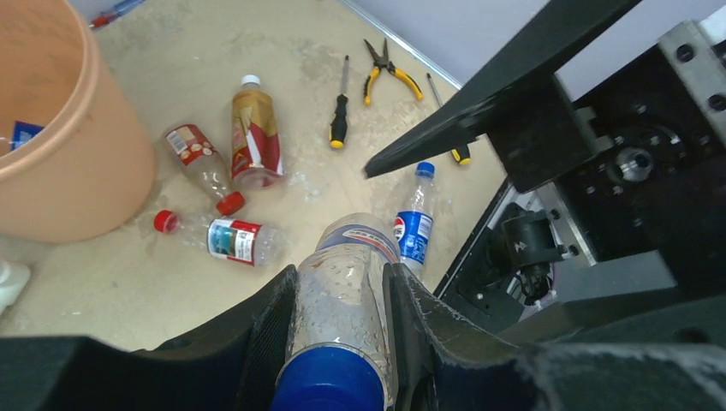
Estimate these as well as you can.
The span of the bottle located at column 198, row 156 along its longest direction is 0.146 meters.
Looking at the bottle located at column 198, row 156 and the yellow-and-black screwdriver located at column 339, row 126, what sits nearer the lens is the bottle.
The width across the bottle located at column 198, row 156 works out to 0.054 meters.
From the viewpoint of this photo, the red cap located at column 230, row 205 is 0.524 meters away.
